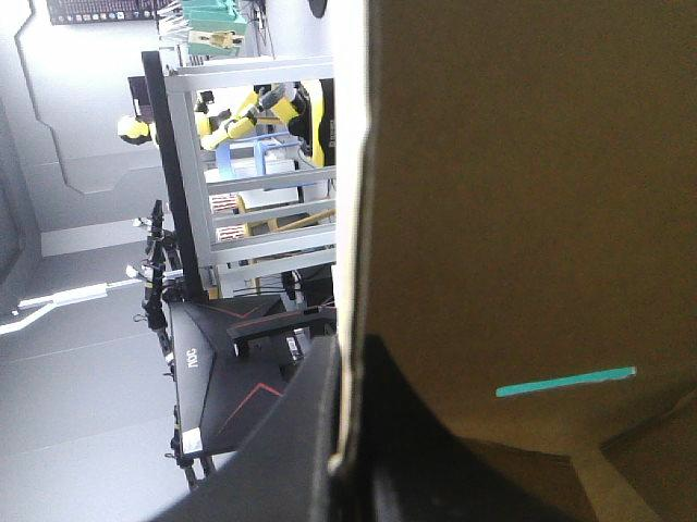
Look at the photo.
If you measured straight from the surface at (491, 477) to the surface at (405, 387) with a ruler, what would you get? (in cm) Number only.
2.6
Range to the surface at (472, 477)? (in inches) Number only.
2.6
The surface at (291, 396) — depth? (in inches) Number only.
3.5
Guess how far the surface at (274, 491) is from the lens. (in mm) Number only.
64
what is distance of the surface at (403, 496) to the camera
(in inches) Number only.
2.5
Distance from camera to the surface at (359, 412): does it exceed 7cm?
Yes
